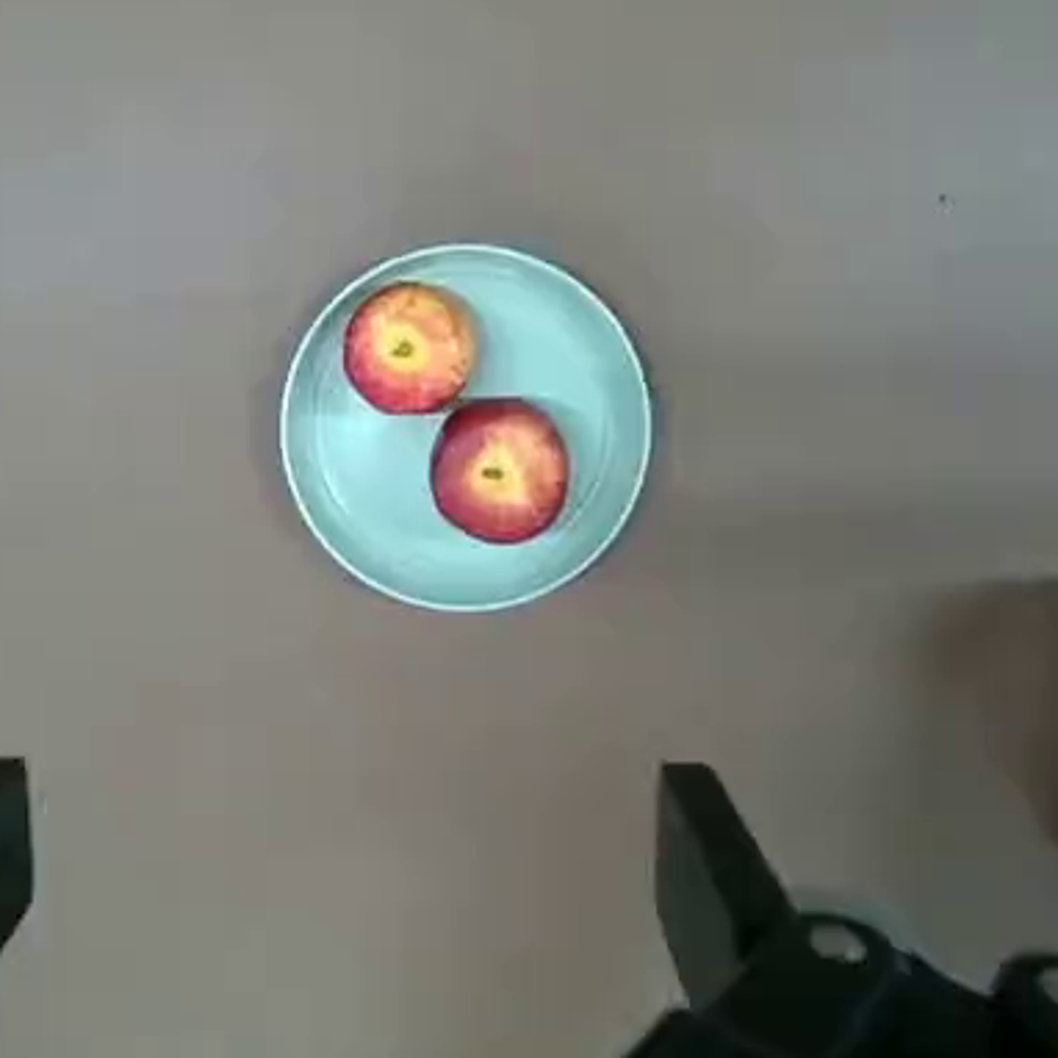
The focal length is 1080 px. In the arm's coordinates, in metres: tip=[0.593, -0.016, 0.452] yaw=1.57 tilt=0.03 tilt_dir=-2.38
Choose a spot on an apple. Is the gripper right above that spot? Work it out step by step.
Apple: at (497, 455)
Spot straight below the gripper: (419, 435)
Gap right in the image ≈ 0.040 m
Gap up in the image ≈ -0.003 m
Image right, in the arm's axes = (cos(yaw), sin(yaw)) = (cos(1.57), sin(1.57)) = (0.001, 1.000)
Image up, in the arm's axes = (-sin(yaw), cos(yaw)) = (-1.000, 0.001)
Move = gap right · image right + gap up · image up = 0.040 · (0.001, 1.000) + (-0.003) · (-1.000, 0.001) = (0.003, 0.040) m
Target = tip + move = (0.593, -0.016) + (0.003, 0.040) = (0.596, 0.024) m
Length of the move = √(0.003² + 0.040²) = 0.040 m
Lined up (within 0.02 m)? 0.040 ≥ 0.02, so no
